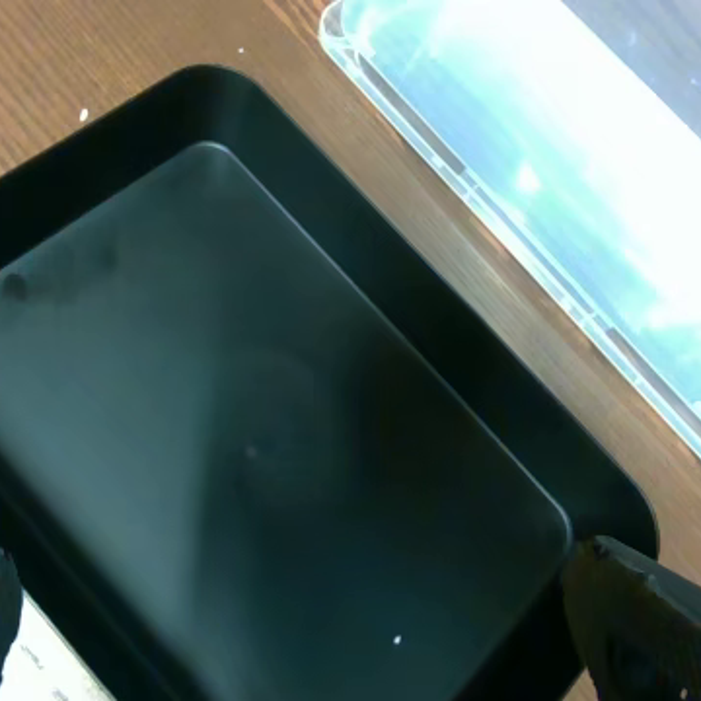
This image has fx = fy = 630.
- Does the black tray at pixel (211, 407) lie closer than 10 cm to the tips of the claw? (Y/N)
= N
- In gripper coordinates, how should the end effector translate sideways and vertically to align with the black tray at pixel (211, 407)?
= left by 3.0 cm and down by 6.1 cm
